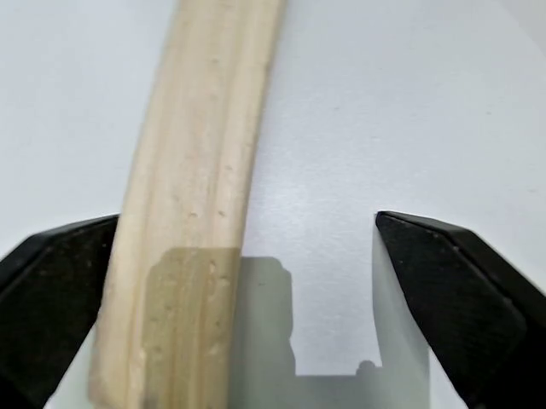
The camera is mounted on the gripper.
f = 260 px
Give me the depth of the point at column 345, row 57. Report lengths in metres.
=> Somewhere near 0.115 metres.
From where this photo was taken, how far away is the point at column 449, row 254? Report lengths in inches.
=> 2.4 inches, roughly.
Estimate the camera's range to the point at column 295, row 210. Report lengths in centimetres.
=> 10.2 centimetres, roughly.
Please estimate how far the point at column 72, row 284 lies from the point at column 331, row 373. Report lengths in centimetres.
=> roughly 8.5 centimetres
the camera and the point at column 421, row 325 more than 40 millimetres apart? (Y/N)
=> Y.
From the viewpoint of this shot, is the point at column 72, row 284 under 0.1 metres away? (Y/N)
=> Y.
